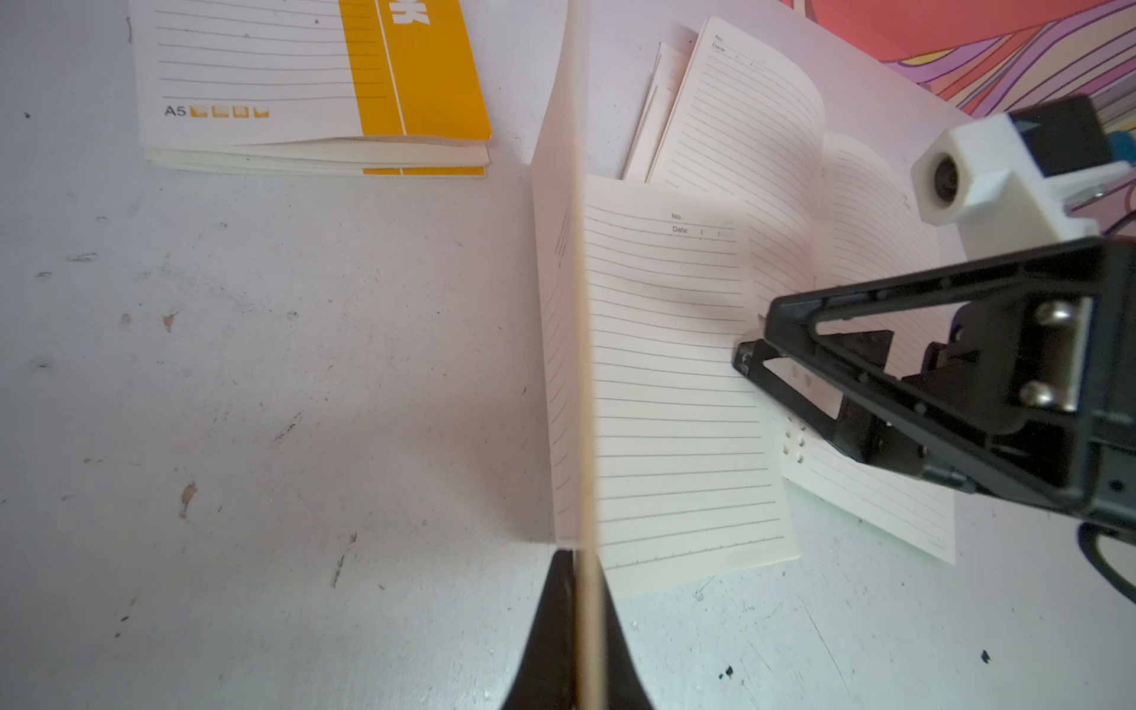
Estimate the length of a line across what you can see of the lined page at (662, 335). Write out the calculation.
Real size ≈ 21.1 cm
Endpoints: (638, 185), (703, 576)
Size in the image = √((703 - 638)² + (576 - 185)²) = 396 px
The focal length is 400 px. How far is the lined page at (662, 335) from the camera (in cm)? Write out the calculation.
Distance from the camera = focal length × real size / size in the image = 400 × 21.1 / 396 = 21.3 cm
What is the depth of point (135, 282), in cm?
15.0
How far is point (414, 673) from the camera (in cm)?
14.9
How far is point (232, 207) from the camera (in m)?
0.169
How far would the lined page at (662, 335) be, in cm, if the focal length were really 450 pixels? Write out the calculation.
Distance from the camera = focal length × real size / size in the image = 450 × 21.1 / 396 = 24.0 cm
